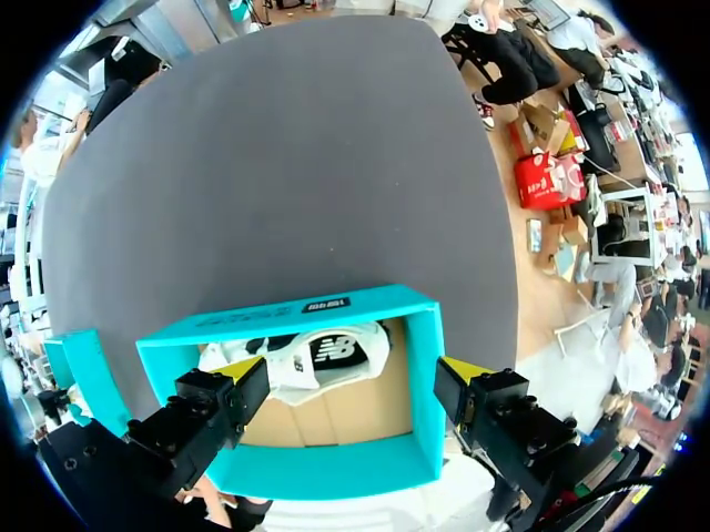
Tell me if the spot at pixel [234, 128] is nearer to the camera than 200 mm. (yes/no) no
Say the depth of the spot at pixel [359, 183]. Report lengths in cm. 33.8 cm
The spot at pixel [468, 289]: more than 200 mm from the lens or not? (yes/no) yes
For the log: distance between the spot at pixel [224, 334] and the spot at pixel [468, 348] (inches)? 14.9 in
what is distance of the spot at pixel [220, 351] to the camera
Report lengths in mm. 261 mm
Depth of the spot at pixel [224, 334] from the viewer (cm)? 20.7 cm
